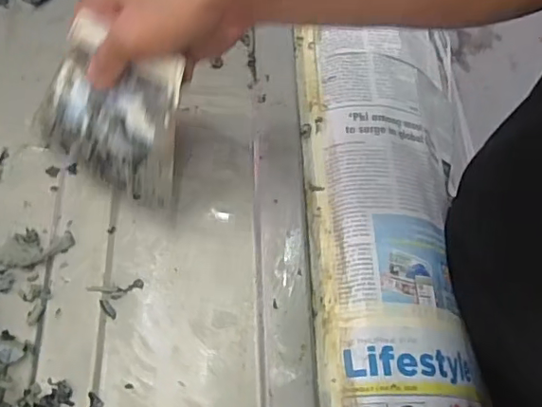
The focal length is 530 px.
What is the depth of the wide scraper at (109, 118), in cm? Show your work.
Edge pixels: (182, 59), (133, 199)
Actual span: about 10.9 cm
Apparent span = sqrt((182 - 133)^2 + (199 - 59)^2) = 148 px
Distance = focal length * actual span / apparent span = 530 * 10.9 / 148 = 39.0 cm
